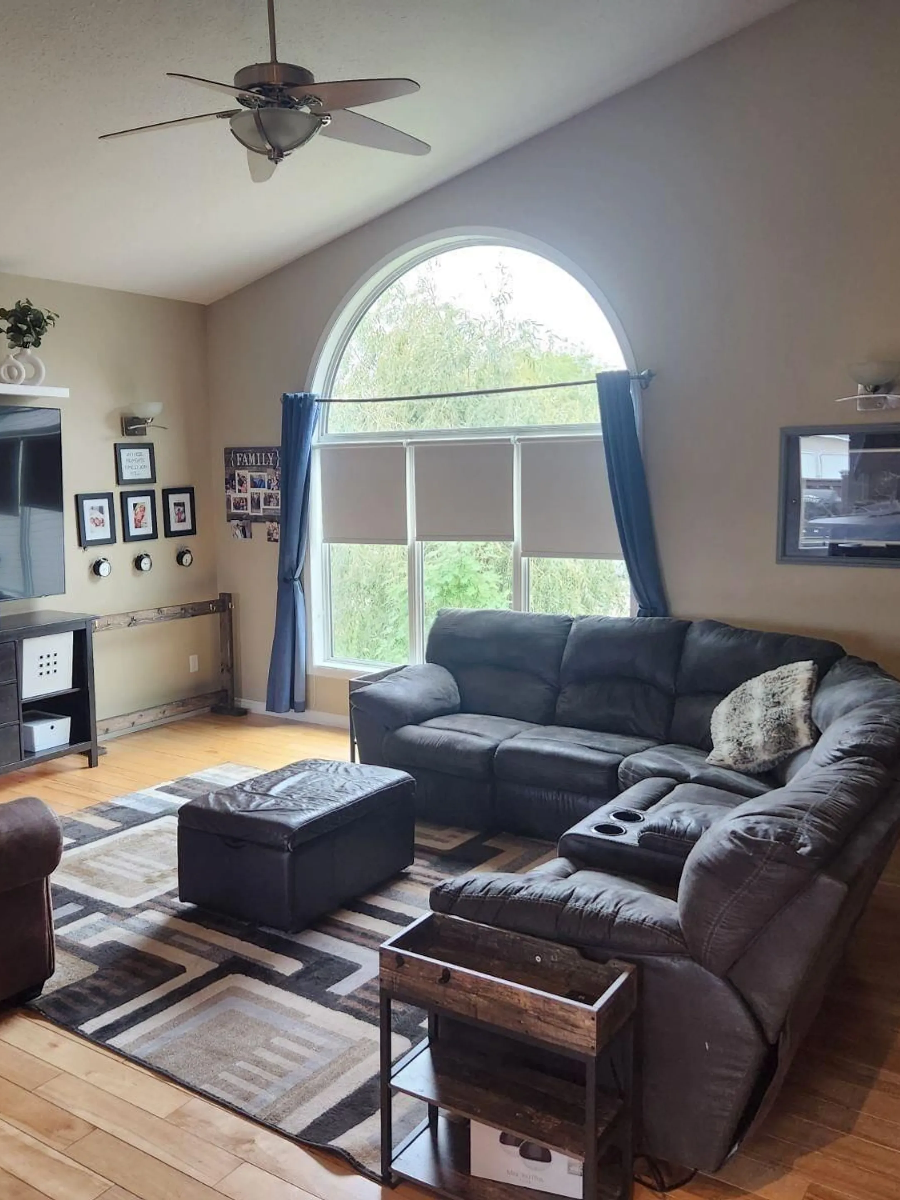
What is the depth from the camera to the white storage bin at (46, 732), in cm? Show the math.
Edges: (21, 732), (70, 732)
True size across the line of sight ≈ 26.9 cm
Apparent size = 70 − 21 = 49 px
Focal length ≈ 1020 px
Distance from the camera = focal length × true size ÷ apparent size = 1020 × 26.9 ÷ 49 = 560.0 cm
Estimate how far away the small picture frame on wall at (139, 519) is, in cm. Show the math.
Edges: (139, 489), (139, 541)
True size across the line of sight ≈ 33.2 cm
Apparent size = 541 − 489 = 52 px
Distance from the camera = focal length × true size ÷ apparent size = 1020 × 33.2 ÷ 52 = 651.2 cm
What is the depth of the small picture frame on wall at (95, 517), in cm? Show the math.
Edges: (95, 493), (95, 546)
True size across the line of sight ≈ 32.8 cm
Apparent size = 546 − 493 = 53 px
Distance from the camera = focal length × true size ÷ apparent size = 1020 × 32.8 ÷ 53 = 631.2 cm
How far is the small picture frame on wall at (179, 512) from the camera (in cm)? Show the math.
Edges: (179, 486), (179, 537)
True size across the line of sight ≈ 34.0 cm
Apparent size = 537 − 486 = 51 px
Distance from the camera = focal length × true size ÷ apparent size = 1020 × 34.0 ÷ 51 = 680.0 cm
